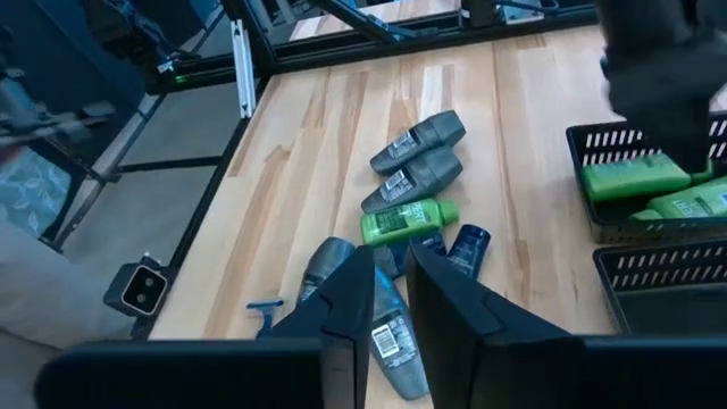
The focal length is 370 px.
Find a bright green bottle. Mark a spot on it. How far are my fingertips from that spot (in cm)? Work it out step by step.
Where the fingertips would meet: pixel (397, 266), depth: about 10.9 cm
Bright green bottle: pixel (423, 216), depth: about 36.3 cm
Forward = object depth - fingertip depth = 36.3 - 10.9 = 25.4 cm
Right of the fingertips: about 5.0 cm
Down from the fingertips: about -0.5 cm
Straight-line distance = sqrt(forward^2 + right^2 + down^2) = sqrt(25.4^2 + 5.0^2 + (-0.5)^2) = 25.9 cm
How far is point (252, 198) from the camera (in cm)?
48.2
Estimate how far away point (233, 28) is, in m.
0.588
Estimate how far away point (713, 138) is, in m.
0.323
